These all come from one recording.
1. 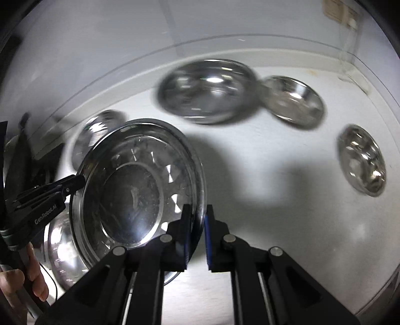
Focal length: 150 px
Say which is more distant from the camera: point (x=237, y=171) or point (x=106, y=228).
point (x=237, y=171)

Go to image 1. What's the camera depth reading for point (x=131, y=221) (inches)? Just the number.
5.7

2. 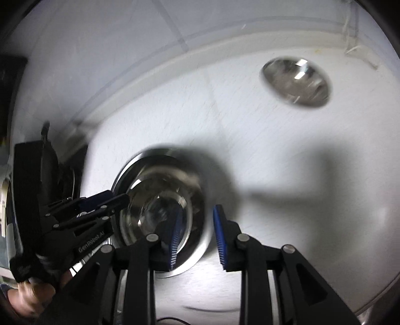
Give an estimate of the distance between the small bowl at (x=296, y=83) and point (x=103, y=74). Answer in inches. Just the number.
17.1

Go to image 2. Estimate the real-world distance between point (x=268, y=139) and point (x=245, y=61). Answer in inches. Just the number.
8.3

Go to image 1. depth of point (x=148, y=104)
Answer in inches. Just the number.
12.6

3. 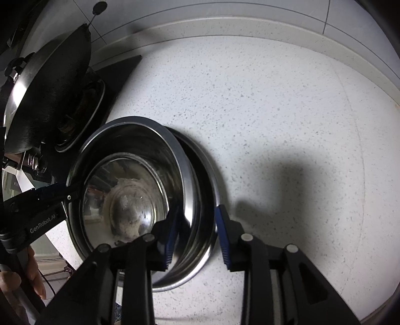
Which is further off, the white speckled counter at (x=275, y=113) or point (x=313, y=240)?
white speckled counter at (x=275, y=113)

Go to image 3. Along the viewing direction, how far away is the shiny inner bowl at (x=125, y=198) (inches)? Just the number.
6.6

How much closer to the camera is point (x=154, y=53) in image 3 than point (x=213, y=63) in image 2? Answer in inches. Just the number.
1.7

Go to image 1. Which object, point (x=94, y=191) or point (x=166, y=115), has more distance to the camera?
point (x=166, y=115)

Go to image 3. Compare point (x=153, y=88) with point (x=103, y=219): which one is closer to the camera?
point (x=103, y=219)

